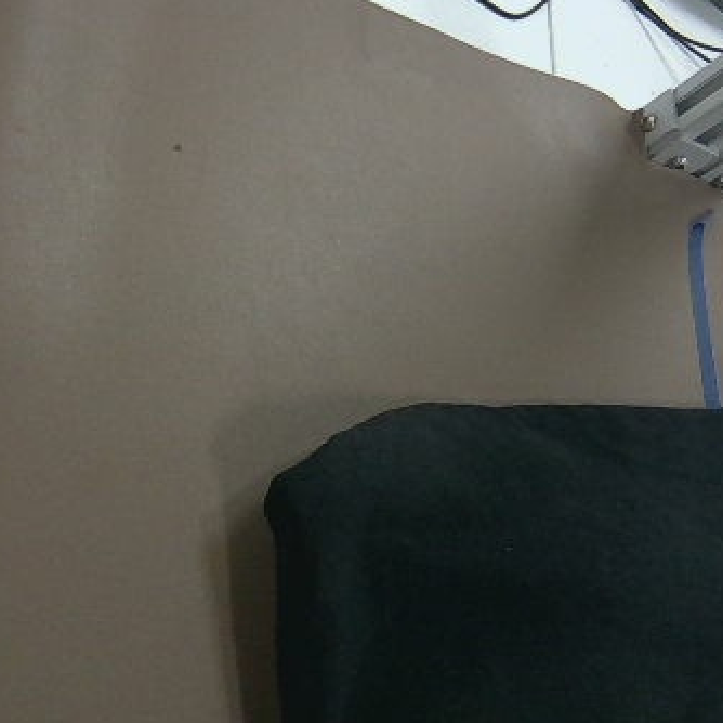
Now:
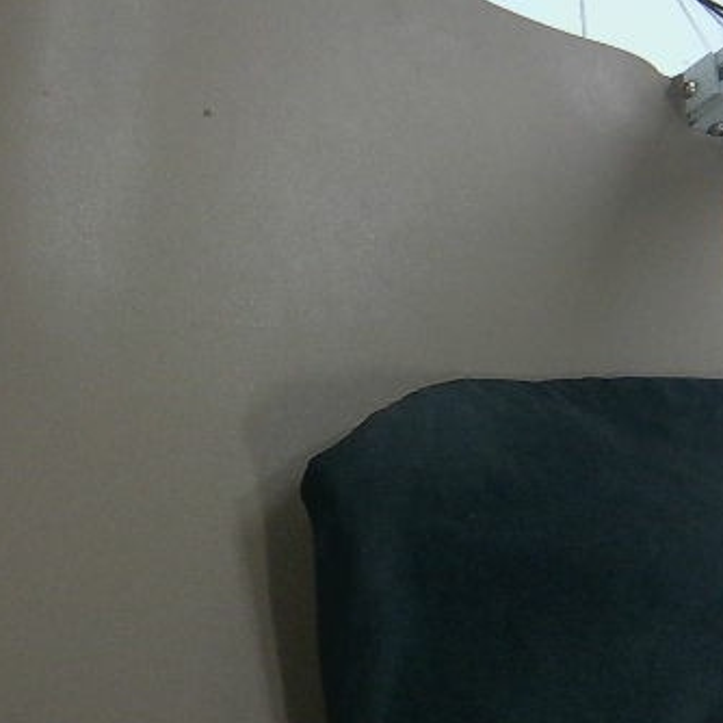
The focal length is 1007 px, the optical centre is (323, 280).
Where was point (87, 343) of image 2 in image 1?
[57, 371]
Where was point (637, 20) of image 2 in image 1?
[605, 52]
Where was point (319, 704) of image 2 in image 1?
[278, 722]
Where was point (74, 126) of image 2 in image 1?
[48, 161]
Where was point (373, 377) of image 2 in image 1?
[336, 404]
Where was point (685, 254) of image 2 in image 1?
[642, 284]
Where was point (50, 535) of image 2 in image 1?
[18, 558]
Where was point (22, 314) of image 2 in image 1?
out of view
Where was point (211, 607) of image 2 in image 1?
[173, 627]
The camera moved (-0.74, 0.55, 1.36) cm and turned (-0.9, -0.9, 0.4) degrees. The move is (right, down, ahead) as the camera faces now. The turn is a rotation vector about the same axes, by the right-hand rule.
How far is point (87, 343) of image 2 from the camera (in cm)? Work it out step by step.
Same point in image 1: (57, 371)
Lens distortion: small
With the camera's turn undone = (57, 371) rotated by (0.9, 0.9, -0.4) degrees = (75, 357)
Parallax in y = 357 - 343 = 14 px
Pixels from centre = 357 - 280 = 77 px
Depth = (focal length · move down - pixels from centre · move ahead) / parallax = (1007 · 0.55 - 77 · 1.36) / 14 = (553.85 - 104.72) / 14 = 449.13 / 14 = 32.1 cm
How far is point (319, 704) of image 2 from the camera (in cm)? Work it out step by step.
Same point in image 1: (278, 722)
Lens distortion: small
With the camera's turn undone = (278, 722) rotated by (0.9, 0.9, -0.4) degrees = (297, 703)
Parallax in x = 297 - 319 = -22 px
Pixels from centre = 297 - 323 = -26 px
Depth = (focal length · move right - pixels from centre · move ahead) / parallax = (1007 · (-0.74) - (-26) · 1.36) / (-22) = (-745.18 - (-35.36)) / (-22) = -709.82 / (-22) = 32.3 cm
